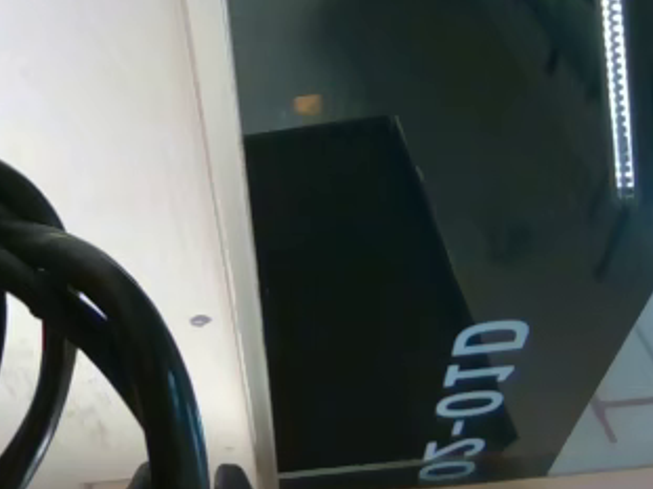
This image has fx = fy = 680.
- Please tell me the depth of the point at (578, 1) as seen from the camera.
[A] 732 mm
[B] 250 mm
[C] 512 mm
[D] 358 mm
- [C] 512 mm
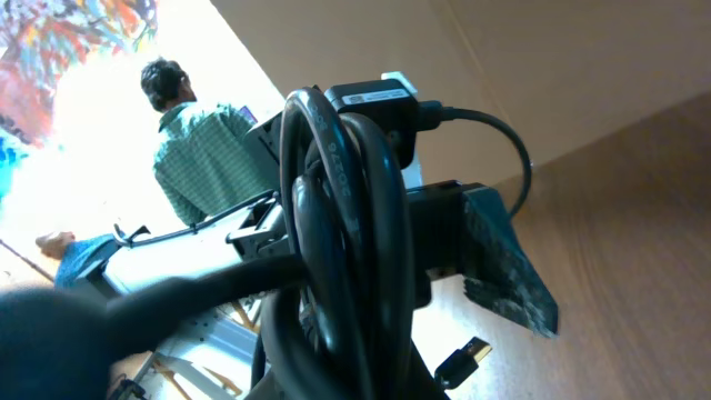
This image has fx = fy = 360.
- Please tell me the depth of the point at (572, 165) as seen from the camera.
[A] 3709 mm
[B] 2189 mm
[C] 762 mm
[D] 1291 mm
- [C] 762 mm
